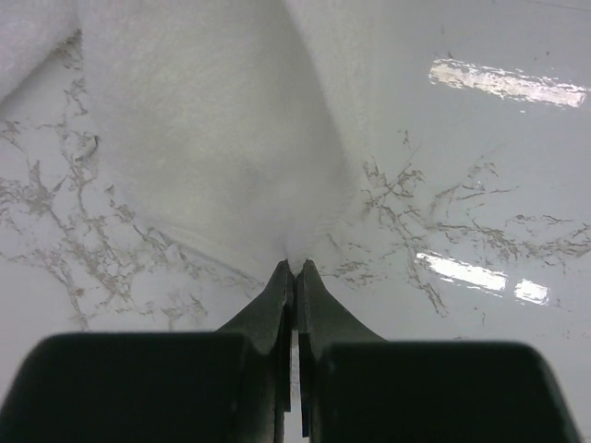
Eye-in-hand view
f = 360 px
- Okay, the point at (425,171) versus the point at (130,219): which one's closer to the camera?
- The point at (425,171)
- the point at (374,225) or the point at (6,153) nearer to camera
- The point at (374,225)
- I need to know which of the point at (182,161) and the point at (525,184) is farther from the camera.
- The point at (182,161)
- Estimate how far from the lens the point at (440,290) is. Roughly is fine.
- ~173 mm
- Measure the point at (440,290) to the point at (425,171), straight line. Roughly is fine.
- ~57 mm
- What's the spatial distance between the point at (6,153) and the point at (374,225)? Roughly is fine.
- ~226 mm
